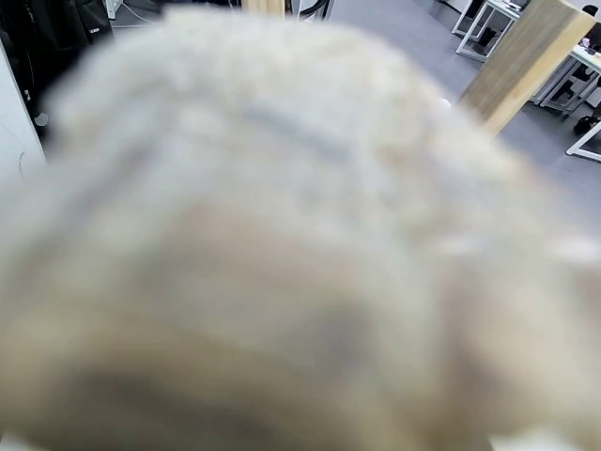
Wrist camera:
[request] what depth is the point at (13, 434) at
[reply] 100mm
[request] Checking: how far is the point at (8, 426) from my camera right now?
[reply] 97mm
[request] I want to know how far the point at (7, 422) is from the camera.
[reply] 98mm
